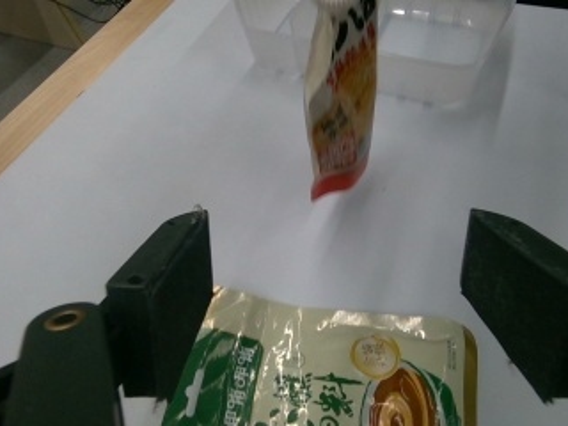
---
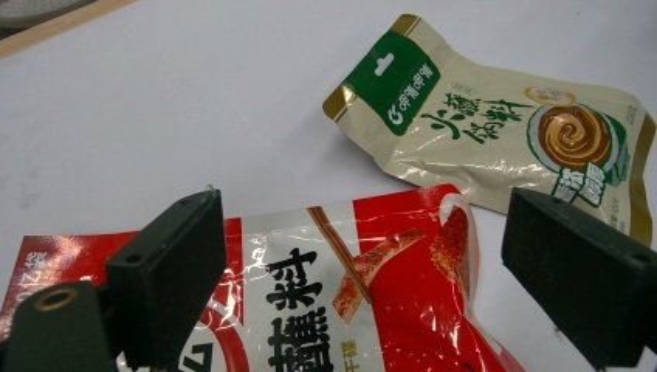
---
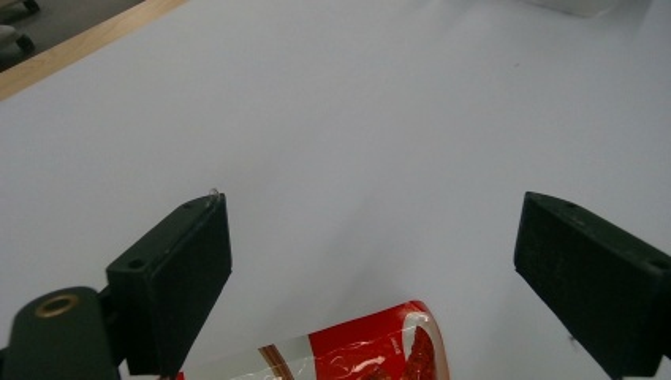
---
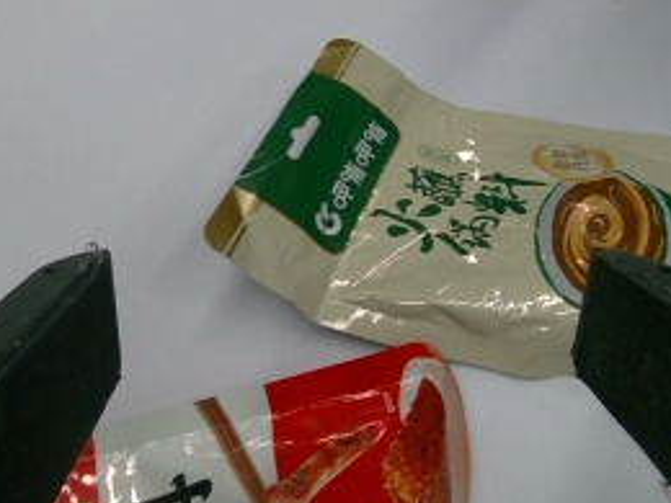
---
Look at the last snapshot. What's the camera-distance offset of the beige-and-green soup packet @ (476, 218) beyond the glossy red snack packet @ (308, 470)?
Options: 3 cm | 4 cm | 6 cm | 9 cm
6 cm
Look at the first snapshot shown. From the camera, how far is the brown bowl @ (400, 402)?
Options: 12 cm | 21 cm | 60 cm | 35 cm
21 cm
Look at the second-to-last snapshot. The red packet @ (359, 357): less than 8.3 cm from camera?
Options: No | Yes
No
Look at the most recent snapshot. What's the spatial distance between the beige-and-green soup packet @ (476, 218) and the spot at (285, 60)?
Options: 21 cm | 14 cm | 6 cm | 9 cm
14 cm
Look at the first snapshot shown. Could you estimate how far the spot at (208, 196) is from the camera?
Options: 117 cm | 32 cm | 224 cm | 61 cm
32 cm
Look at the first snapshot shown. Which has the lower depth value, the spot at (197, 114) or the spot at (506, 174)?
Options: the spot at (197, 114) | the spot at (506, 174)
the spot at (506, 174)
